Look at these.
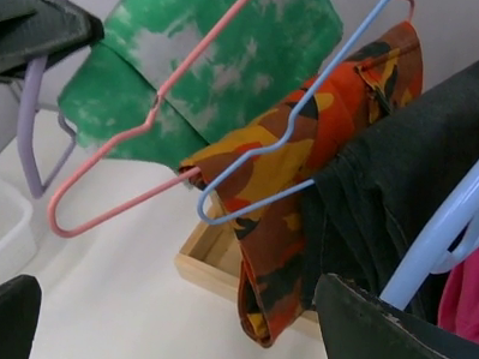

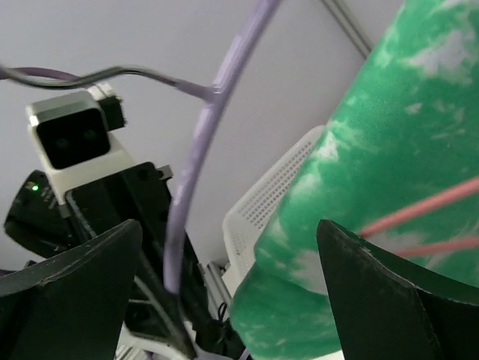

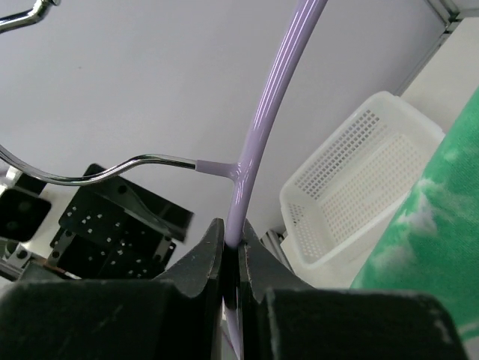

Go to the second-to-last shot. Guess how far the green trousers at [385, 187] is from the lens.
~16.5 cm

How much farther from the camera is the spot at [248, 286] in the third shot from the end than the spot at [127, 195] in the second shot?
23.4 cm

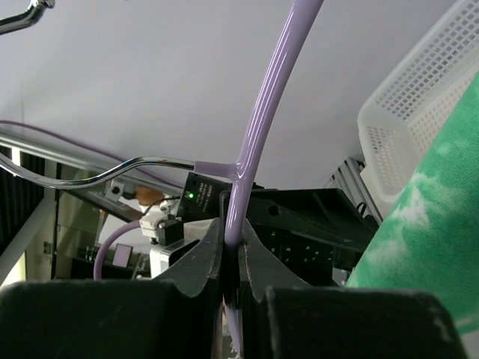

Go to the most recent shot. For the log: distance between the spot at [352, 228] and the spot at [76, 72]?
~71.1 cm

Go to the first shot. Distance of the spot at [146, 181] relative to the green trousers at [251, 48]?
~49.7 cm

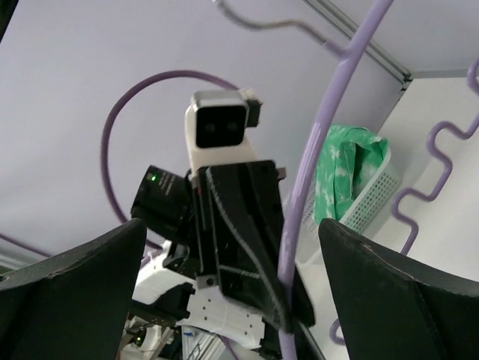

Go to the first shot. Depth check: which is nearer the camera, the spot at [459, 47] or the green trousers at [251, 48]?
the green trousers at [251, 48]

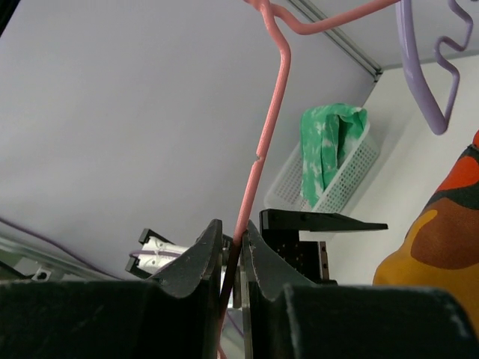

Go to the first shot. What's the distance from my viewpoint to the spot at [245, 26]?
~38.1 cm

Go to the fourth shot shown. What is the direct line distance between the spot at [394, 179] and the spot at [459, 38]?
~27.2 cm

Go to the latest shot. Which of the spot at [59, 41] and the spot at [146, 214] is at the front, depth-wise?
the spot at [59, 41]

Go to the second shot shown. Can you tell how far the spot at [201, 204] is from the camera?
~87.0 cm

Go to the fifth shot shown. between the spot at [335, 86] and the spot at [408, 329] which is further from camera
the spot at [335, 86]

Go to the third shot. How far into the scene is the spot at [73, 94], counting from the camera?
~63.1 cm

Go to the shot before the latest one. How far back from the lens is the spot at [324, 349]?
~66.0 cm

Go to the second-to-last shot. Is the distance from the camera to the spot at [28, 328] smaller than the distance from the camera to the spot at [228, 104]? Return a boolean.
true

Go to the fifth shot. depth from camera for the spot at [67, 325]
~8.0 cm

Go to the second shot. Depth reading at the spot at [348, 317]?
~11.0 cm

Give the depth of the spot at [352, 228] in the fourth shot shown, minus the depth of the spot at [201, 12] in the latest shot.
-61.0 cm

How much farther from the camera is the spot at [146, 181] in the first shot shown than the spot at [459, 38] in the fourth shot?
32.6 cm

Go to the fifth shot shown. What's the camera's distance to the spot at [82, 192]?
~80.1 cm

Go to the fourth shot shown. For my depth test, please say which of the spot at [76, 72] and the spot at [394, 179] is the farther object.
the spot at [76, 72]

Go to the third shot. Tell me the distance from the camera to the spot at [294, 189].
~76.9 cm

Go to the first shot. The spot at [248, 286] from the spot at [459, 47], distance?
~38.5 cm

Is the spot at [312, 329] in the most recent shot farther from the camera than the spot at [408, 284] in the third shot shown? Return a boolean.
false

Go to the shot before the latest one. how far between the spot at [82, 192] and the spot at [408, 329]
~86.8 cm

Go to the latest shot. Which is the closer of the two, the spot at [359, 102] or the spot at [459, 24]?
the spot at [459, 24]

